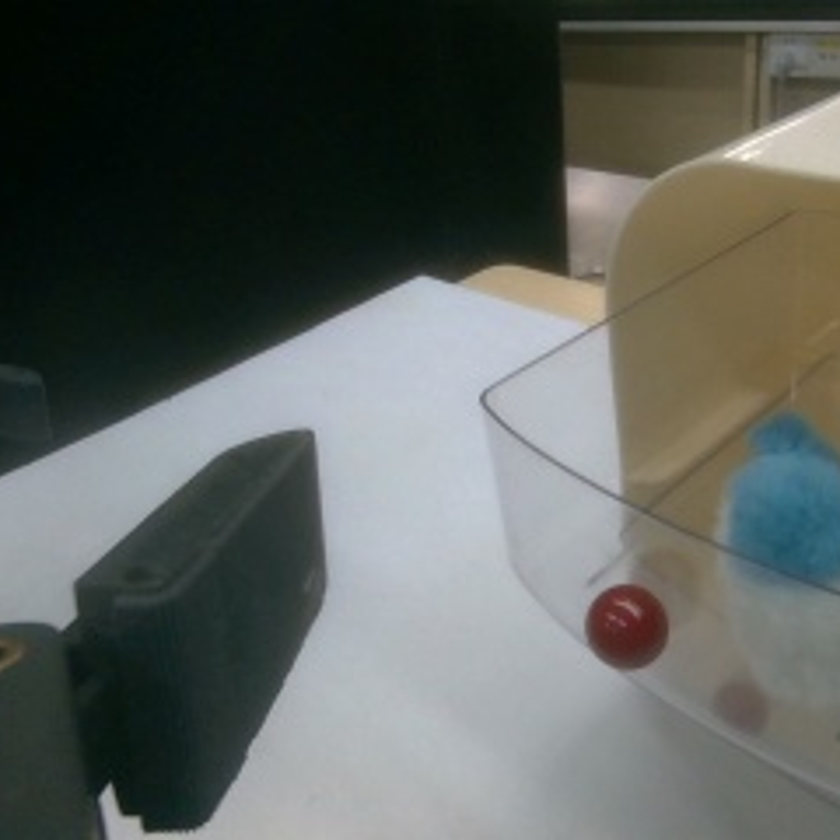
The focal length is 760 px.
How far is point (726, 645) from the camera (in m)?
0.15
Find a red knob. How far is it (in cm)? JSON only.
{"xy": [628, 628], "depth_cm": 15.4}
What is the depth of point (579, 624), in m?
0.19
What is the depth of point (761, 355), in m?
0.29
